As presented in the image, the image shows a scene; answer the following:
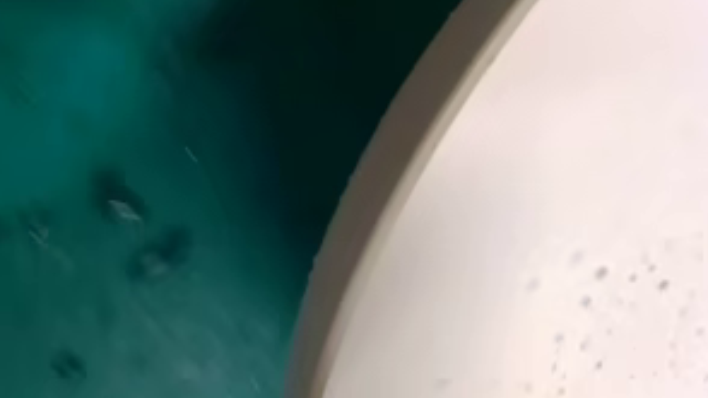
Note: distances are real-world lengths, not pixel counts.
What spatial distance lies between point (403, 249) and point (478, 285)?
13mm

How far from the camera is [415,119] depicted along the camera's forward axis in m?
0.094

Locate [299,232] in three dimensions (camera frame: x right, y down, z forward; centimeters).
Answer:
(-1.1, 0.7, 15.3)

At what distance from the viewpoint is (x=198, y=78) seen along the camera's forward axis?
13.7cm

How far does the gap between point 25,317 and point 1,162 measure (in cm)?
3.1

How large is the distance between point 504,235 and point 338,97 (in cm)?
5.2

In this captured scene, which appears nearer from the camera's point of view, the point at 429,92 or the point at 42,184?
the point at 429,92

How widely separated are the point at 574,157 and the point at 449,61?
0.87 inches

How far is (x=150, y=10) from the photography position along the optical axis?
0.427 ft

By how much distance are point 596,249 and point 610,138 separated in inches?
0.64

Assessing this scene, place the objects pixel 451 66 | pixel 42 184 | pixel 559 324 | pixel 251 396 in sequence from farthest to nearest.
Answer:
pixel 251 396 > pixel 42 184 > pixel 559 324 > pixel 451 66

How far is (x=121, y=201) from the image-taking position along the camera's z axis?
5.54 inches

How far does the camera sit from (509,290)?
109mm

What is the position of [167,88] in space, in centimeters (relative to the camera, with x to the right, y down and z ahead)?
(-3.3, -2.0, 13.6)

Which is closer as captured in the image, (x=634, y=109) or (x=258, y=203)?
(x=634, y=109)

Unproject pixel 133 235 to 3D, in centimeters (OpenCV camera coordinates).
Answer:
(-4.1, 0.7, 14.4)

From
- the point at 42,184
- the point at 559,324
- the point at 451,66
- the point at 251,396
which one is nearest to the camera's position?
the point at 451,66

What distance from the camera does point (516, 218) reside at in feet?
0.341

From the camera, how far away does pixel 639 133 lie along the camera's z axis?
0.338ft

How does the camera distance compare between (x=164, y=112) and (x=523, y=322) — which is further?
(x=164, y=112)

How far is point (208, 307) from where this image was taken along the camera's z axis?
15.3 cm

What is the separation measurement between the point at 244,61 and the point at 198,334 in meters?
0.055

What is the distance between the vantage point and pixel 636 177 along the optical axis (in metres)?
0.106
